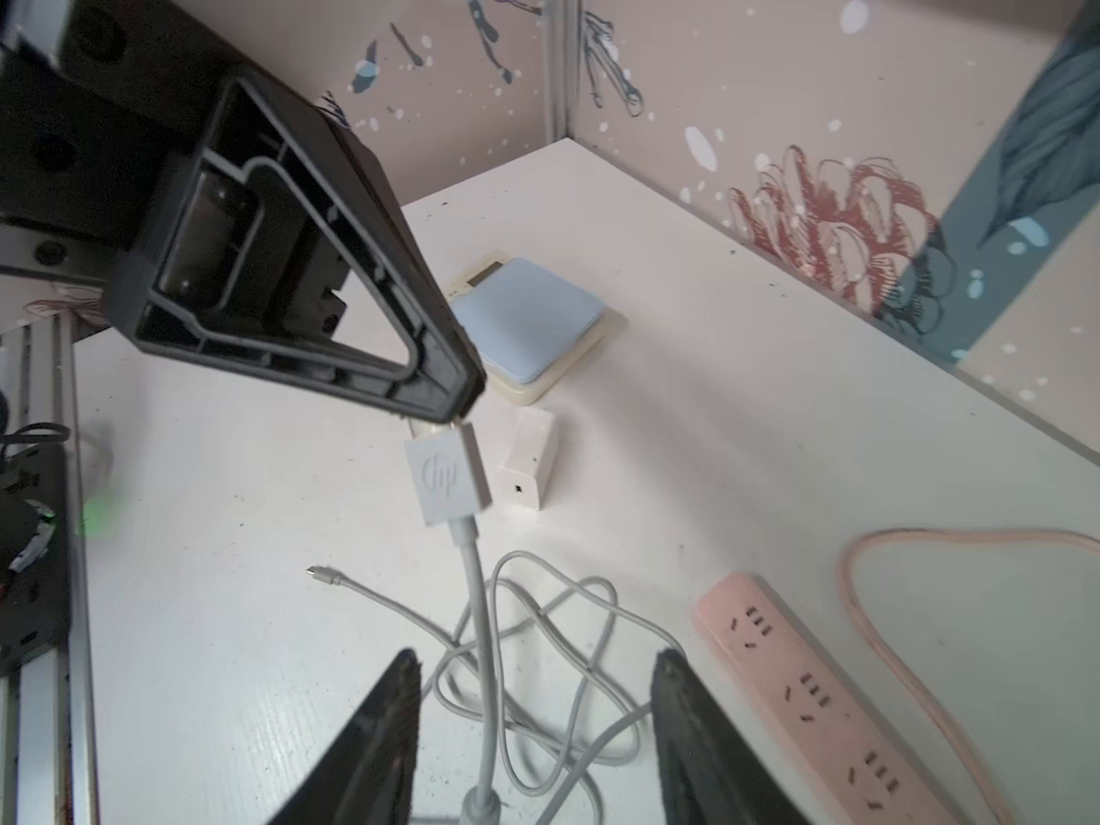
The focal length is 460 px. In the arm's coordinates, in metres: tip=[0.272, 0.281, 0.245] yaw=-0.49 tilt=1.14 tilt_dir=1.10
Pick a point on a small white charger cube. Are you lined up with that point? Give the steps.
Small white charger cube: at (531, 458)
Where the gripper would land, going straight down: (546, 759)
Offset right in the image ≈ -0.010 m
Offset up in the image ≈ 0.167 m
Image right, in the arm's axes = (cos(yaw), sin(yaw)) = (cos(-0.49), sin(-0.49)) = (0.882, -0.471)
Image up, in the arm's axes = (-sin(yaw), cos(yaw)) = (0.471, 0.882)
Move = offset right · image right + offset up · image up = -0.010 · (0.882, -0.471) + 0.167 · (0.471, 0.882) = (0.070, 0.152) m
New position = tip + move = (0.272, 0.281) + (0.070, 0.152) = (0.342, 0.433) m
Distance to move = √(0.070² + 0.152²) = 0.167 m
Lined up (within 0.02 m)? 0.167 ≥ 0.02, so no
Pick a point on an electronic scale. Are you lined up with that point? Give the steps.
Electronic scale: at (528, 321)
Where the gripper would land, going straight down: (546, 759)
Offset right in the image ≈ -0.015 m
Offset up in the image ≈ 0.326 m
Image right, in the arm's axes = (cos(yaw), sin(yaw)) = (cos(-0.49), sin(-0.49)) = (0.882, -0.471)
Image up, in the arm's axes = (-sin(yaw), cos(yaw)) = (0.471, 0.882)
Move = offset right · image right + offset up · image up = -0.015 · (0.882, -0.471) + 0.326 · (0.471, 0.882) = (0.140, 0.295) m
New position = tip + move = (0.272, 0.281) + (0.140, 0.295) = (0.412, 0.576) m
Distance to move = √(0.140² + 0.295²) = 0.327 m
Lined up (within 0.02 m)? 0.327 ≥ 0.02, so no
